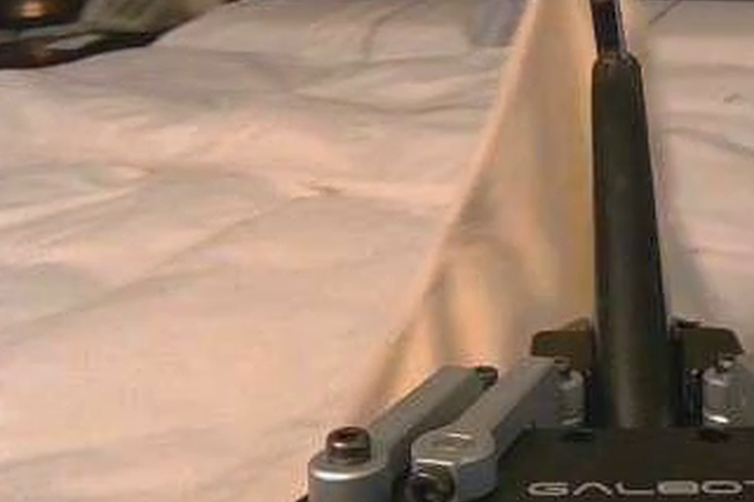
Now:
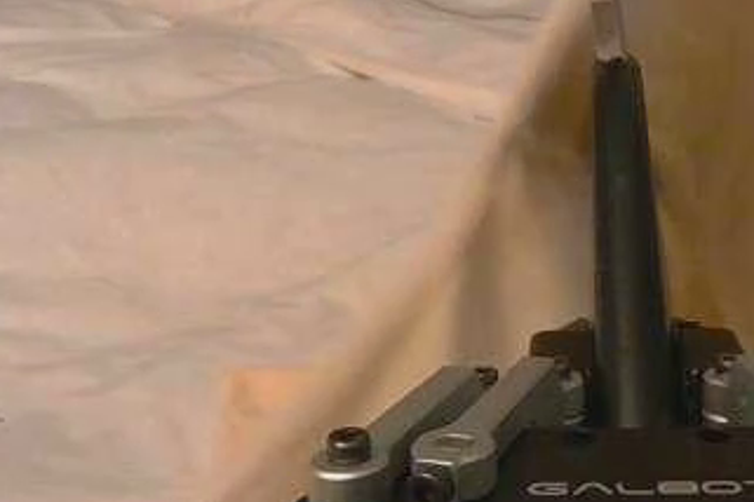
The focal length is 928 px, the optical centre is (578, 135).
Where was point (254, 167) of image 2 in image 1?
[261, 303]
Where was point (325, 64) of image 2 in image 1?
[291, 186]
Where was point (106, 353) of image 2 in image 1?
[195, 493]
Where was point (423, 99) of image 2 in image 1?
[386, 203]
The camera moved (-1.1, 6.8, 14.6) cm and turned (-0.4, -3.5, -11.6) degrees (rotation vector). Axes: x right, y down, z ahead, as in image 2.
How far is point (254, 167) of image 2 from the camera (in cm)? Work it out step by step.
Same point in image 1: (261, 303)
Lens distortion: small
With the camera's turn undone = (261, 303) rotated by (0.4, 3.5, 11.6) degrees = (297, 233)
Disparity in y = 233 - 167 = 66 px
Pixels from centre = 233 - 135 = 98 px
Depth = (focal length · move down - pixels from centre · move ahead) / disparity = (928 · 6.8 - 98 · 14.6) / 66 = (6310.4 - 1430.8) / 66 = 4879.6 / 66 = 73.9 cm
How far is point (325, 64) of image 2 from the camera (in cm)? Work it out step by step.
Same point in image 1: (291, 186)
Lens distortion: small
With the camera's turn undone = (291, 186) rotated by (0.4, 3.5, 11.6) degrees = (348, 127)
Disparity in y = 127 - 64 = 63 px
Pixels from centre = 127 - 135 = -8 px
Depth = (focal length · move down - pixels from centre · move ahead) / disparity = (928 · 6.8 - (-8) · 14.6) / 63 = (6310.4 - (-116.8)) / 63 = 6427.2 / 63 = 102.0 cm
